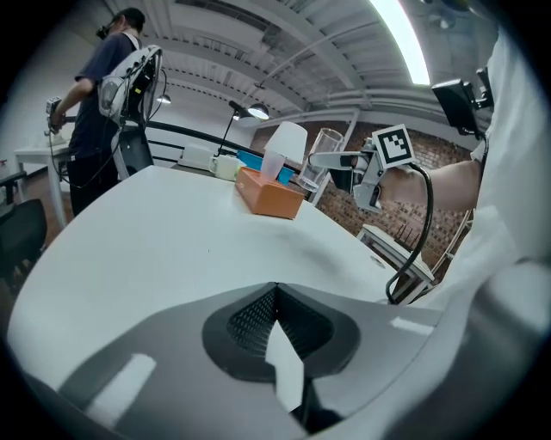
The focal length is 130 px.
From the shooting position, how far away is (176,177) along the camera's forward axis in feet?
1.135

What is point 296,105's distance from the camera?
2.944 meters

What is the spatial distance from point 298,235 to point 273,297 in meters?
0.235

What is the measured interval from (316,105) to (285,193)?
4.256 m

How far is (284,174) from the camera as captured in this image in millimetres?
953

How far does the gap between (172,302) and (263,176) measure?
1.428ft

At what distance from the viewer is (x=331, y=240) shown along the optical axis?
1.233 ft

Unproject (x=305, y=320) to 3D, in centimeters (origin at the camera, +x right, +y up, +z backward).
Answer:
(1.8, -6.2, -6.6)

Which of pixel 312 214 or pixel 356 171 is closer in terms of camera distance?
pixel 356 171

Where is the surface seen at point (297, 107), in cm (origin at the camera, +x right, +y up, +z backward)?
(62.3, 322.2, -302.4)

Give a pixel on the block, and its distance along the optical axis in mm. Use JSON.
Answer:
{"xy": [269, 193], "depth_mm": 317}

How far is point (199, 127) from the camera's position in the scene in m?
3.565

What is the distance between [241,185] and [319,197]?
7.568ft

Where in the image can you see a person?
[88,129]

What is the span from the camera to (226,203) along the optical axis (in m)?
0.322

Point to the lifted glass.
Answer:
(324, 155)

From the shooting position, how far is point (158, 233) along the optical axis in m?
0.144

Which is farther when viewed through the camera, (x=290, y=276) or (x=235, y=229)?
(x=235, y=229)

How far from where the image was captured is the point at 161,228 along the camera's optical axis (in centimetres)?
15.4

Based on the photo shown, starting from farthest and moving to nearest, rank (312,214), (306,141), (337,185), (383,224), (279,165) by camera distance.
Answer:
(306,141) > (383,224) > (312,214) > (279,165) > (337,185)
